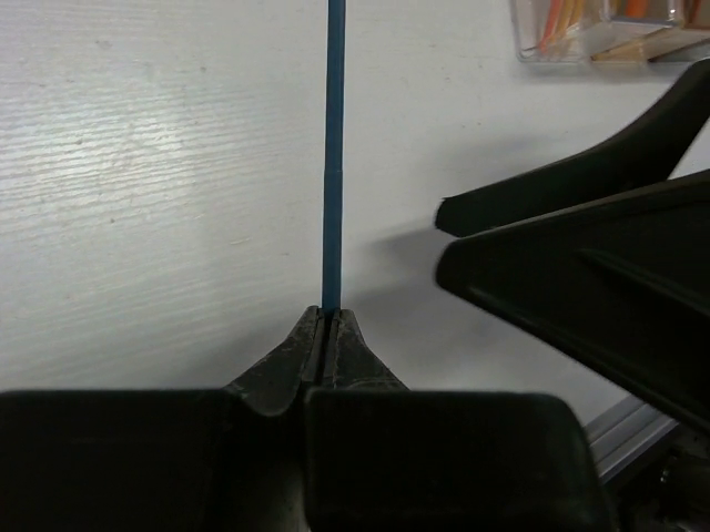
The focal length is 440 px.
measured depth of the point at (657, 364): 104 millimeters.
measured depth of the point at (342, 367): 91 millimeters.
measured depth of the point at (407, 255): 263 millimeters.
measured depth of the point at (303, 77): 229 millimeters.
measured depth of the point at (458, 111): 279 millimeters.
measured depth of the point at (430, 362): 274 millimeters.
